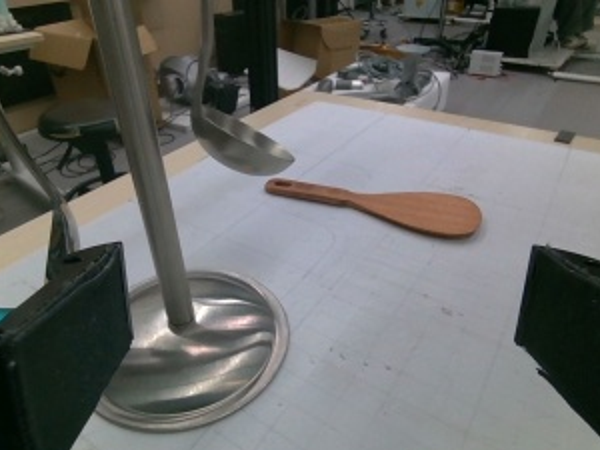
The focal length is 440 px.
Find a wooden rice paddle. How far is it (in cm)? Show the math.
Pixel: (437, 215)
Edges: (267, 190), (481, 220)
Size in pixels = √((481 - 267)² + (220 - 190)²) = 216 px
Actual size ≈ 21.7 cm
Depth = focal length · actual size / size in pixels = 440 · 21.7 / 216 = 44.2 cm
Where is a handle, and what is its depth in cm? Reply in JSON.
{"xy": [293, 189], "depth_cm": 46.9}
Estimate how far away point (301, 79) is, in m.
2.610
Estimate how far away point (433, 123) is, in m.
0.640
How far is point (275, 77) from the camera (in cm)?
154.6
